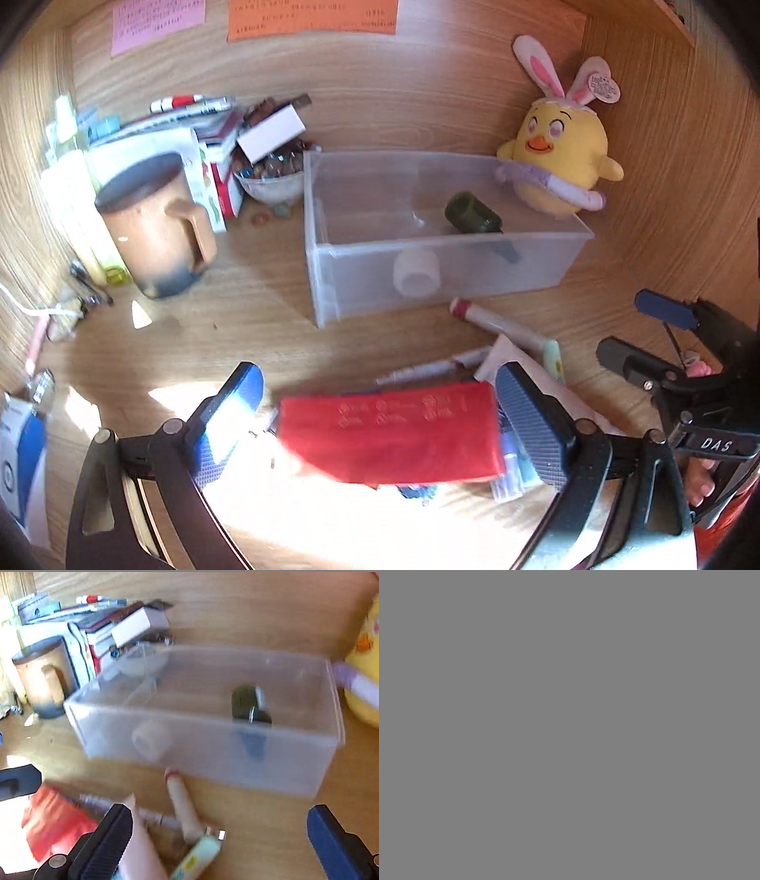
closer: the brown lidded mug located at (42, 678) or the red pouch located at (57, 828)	The red pouch.
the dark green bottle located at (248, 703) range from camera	10.2 inches.
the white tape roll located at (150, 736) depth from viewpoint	9.1 inches.
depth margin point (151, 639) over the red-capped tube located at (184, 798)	8.1 inches.
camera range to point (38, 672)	12.6 inches.
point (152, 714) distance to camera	8.3 inches.
